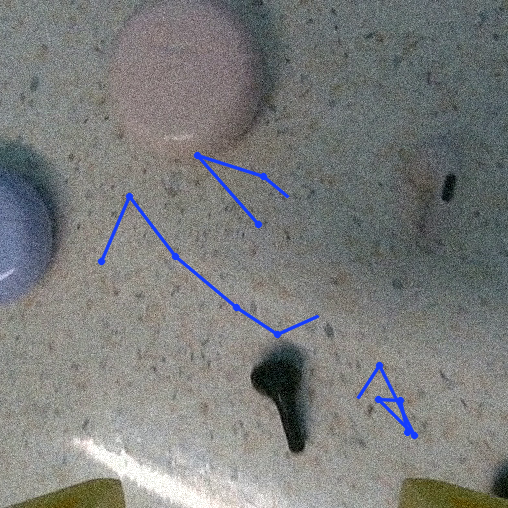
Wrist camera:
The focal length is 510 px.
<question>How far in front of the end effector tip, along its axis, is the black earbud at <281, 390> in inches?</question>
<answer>Looks like 2.7 in.</answer>
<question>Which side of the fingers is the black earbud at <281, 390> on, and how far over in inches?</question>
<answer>For the black earbud at <281, 390>: 0.3 in right.</answer>
